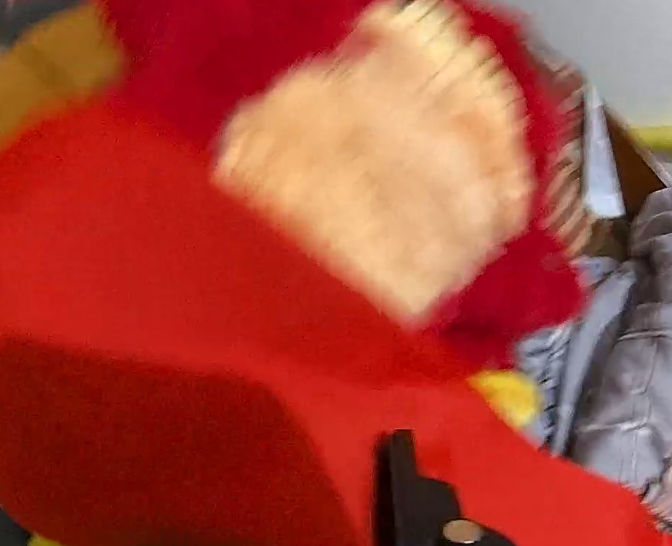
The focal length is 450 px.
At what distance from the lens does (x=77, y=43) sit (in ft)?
0.864

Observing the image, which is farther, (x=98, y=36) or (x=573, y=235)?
(x=573, y=235)

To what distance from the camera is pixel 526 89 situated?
0.174 meters

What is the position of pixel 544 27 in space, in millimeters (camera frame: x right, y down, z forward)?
(540, -689, 990)

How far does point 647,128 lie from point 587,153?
63.6 centimetres

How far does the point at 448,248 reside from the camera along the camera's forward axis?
0.164m

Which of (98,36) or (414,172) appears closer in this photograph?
(414,172)

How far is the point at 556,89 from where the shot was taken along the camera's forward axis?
0.534 meters

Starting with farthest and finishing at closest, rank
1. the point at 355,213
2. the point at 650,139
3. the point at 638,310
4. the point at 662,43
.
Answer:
1. the point at 650,139
2. the point at 662,43
3. the point at 638,310
4. the point at 355,213

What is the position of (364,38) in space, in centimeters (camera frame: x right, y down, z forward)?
(0.9, -8.8, 15.0)

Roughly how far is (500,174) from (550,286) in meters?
0.075

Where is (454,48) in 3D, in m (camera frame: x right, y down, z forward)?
(0.045, -0.092, 0.160)

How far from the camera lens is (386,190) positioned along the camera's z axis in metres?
0.149

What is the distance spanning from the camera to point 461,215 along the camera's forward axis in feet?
0.535

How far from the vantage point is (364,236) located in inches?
5.82

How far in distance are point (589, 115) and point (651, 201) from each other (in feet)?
0.572

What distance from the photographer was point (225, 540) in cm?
7.2

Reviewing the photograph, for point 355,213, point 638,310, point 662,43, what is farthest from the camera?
point 662,43

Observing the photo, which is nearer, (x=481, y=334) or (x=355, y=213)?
(x=355, y=213)

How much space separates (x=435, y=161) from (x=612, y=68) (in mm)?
1139

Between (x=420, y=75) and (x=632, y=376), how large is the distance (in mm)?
210

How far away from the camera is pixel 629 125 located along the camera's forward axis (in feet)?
3.143

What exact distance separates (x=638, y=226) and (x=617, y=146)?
0.634 ft
